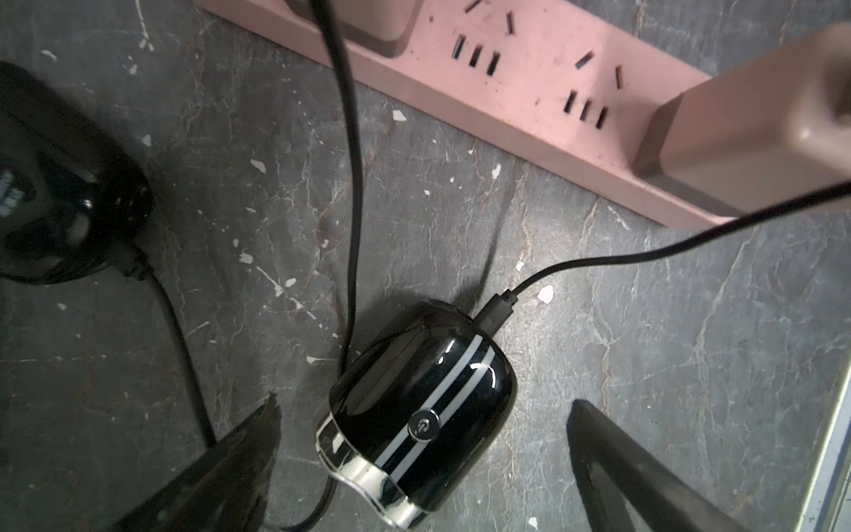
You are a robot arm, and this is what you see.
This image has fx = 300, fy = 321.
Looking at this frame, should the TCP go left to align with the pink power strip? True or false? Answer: false
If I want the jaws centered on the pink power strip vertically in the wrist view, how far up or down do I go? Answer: up 8.9 cm
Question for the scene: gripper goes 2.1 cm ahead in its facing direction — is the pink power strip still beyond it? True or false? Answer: true
